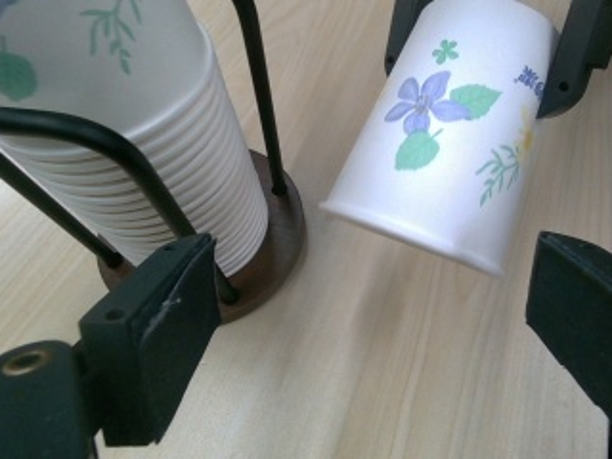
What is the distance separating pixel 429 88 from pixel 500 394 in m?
0.139

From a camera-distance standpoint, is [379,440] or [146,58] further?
[379,440]

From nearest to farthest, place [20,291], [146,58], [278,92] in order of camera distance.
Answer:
[146,58] → [20,291] → [278,92]

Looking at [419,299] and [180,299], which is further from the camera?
[419,299]

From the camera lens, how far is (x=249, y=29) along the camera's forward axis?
0.468 feet

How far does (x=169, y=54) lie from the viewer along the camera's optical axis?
114mm

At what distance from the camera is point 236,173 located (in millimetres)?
166

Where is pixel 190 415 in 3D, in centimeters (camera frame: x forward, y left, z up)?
(18.5, 5.0, -8.2)

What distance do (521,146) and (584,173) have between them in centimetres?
15.2

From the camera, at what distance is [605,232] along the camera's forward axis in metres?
0.217

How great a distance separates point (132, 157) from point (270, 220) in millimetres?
115

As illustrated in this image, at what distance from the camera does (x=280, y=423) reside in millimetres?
181

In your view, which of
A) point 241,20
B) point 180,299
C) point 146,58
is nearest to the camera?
point 180,299

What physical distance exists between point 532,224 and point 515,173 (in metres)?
0.117

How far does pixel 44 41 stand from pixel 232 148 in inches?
2.81

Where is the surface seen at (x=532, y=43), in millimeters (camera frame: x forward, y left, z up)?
(124, -70, 58)

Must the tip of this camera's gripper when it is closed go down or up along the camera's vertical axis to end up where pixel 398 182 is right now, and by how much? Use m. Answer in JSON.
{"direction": "up", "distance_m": 0.021}

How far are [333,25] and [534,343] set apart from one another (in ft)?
0.861

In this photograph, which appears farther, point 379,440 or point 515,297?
point 515,297

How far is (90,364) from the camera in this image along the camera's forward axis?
66mm

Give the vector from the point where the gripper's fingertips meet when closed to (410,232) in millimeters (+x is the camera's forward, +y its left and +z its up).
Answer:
(4, -13, 7)

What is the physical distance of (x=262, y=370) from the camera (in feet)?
0.632

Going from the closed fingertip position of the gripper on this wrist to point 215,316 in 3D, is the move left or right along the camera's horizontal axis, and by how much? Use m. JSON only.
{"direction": "left", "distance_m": 0.038}

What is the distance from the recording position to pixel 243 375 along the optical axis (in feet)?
0.630

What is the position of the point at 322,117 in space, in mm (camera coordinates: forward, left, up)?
(271, -11, 73)

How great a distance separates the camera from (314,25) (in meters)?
0.320

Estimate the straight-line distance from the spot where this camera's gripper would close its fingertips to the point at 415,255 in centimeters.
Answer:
11.3
